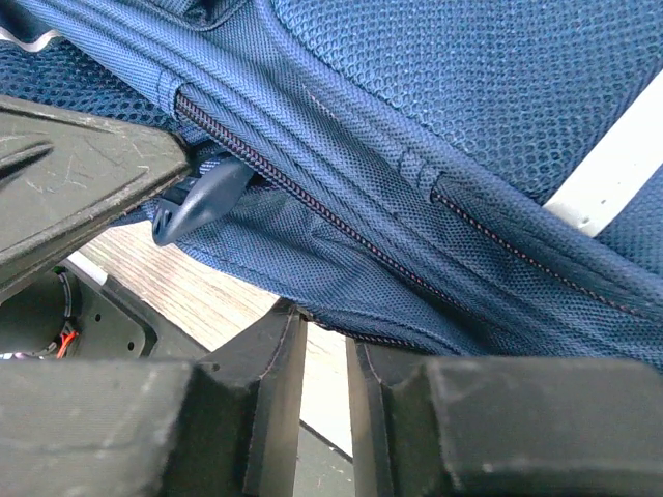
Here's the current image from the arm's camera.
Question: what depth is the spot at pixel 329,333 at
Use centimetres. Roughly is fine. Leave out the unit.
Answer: 22

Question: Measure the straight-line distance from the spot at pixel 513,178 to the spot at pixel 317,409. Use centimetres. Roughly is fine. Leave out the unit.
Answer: 18

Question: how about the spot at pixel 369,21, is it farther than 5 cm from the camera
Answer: yes

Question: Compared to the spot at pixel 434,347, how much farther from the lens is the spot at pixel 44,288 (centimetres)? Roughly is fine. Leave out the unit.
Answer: 18

